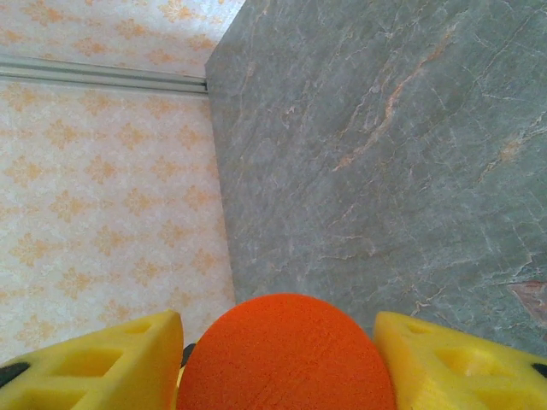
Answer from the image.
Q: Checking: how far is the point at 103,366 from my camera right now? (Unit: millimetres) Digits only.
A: 71
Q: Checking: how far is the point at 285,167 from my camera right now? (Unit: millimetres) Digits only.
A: 476
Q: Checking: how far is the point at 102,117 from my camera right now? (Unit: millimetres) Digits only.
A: 681
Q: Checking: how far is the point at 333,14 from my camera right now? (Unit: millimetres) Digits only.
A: 366
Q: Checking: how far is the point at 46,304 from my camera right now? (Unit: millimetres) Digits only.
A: 588
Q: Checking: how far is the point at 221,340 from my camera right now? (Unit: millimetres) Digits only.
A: 80
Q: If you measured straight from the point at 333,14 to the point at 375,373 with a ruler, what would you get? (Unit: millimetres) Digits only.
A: 382
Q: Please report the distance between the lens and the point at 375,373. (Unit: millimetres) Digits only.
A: 76
